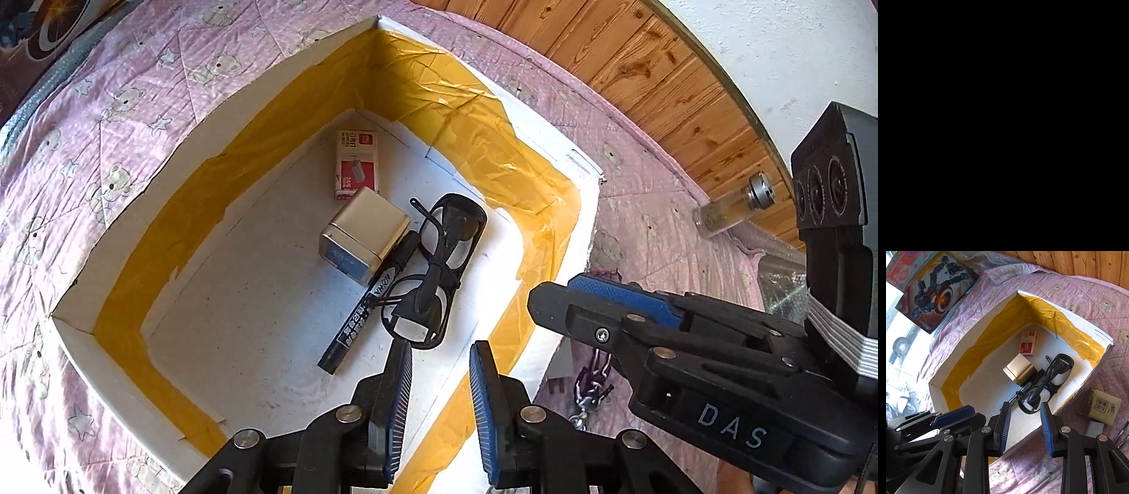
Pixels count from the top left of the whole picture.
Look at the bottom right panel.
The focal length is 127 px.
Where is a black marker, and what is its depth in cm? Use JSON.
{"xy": [1023, 390], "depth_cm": 27.1}
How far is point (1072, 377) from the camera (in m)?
0.26
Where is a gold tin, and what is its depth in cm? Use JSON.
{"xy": [1021, 368], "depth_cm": 25.3}
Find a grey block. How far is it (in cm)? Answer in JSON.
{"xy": [1094, 428], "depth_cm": 19.4}
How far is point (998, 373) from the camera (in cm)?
32.4
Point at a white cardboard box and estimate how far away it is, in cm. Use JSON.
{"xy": [1099, 333], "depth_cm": 15.0}
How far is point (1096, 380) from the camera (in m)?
0.24
